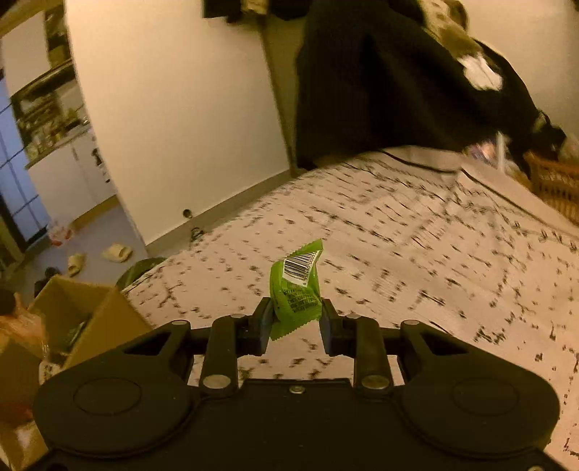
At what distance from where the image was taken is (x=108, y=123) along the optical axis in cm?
84.1

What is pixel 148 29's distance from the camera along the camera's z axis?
0.752 metres

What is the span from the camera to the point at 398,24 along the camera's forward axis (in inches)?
11.11

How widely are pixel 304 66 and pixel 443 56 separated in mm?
238

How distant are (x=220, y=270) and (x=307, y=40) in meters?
0.400

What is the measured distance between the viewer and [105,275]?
1.125 m

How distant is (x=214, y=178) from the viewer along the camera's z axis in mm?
1258

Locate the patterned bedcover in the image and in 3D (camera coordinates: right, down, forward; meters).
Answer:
[416, 236], at (0.127, -0.003, 0.268)

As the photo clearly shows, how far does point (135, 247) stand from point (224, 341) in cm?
144.6

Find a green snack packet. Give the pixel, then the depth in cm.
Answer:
(297,290), 11.9 cm

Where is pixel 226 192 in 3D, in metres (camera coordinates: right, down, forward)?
(-0.358, -0.233, 1.329)

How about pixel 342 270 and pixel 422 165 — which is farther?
pixel 422 165

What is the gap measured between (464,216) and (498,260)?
0.261ft

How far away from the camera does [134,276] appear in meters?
1.059

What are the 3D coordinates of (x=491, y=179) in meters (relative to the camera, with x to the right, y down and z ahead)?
(0.263, -0.081, 0.290)

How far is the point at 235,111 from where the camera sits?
1179 mm

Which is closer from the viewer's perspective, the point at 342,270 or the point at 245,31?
the point at 342,270

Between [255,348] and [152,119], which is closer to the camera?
[255,348]

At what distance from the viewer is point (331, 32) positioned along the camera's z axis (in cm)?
31.3
